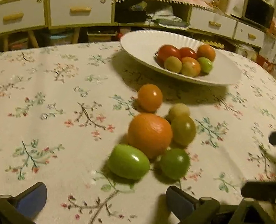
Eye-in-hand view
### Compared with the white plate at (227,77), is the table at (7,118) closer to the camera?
Yes

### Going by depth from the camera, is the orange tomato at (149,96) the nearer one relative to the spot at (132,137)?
No

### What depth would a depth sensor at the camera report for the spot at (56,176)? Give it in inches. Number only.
5.7

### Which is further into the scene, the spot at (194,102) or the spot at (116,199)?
spot at (194,102)

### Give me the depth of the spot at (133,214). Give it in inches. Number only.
5.2

